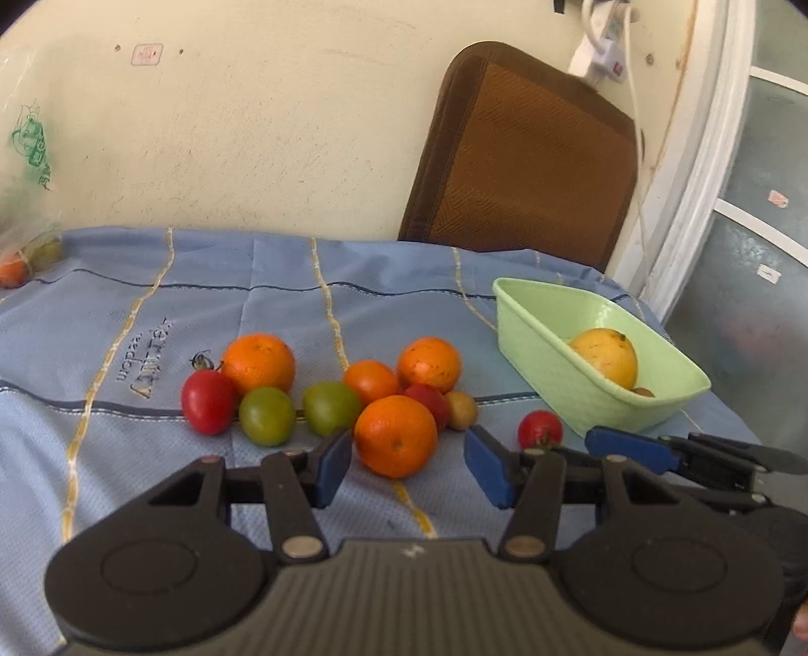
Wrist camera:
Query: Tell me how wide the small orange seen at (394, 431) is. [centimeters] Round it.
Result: My estimate is 4 cm.
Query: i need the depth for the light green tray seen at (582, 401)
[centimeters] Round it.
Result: 22 cm from the camera.
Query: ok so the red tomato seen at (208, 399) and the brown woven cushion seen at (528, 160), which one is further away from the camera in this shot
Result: The brown woven cushion is the more distant one.
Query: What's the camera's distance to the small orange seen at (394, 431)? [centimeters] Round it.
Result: It's about 16 cm away.
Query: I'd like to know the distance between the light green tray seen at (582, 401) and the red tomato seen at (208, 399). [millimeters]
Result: Somewhere around 213 mm.
